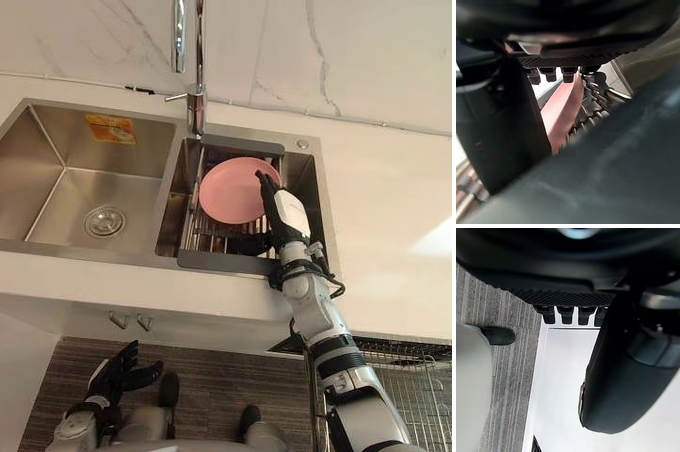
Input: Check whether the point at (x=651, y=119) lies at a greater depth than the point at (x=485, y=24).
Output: Yes
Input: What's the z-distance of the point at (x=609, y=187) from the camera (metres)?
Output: 0.070 meters
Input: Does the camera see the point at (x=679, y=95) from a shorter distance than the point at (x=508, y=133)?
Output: No
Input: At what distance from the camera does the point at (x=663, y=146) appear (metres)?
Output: 0.074 meters
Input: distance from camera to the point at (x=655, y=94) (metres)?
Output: 0.084 meters
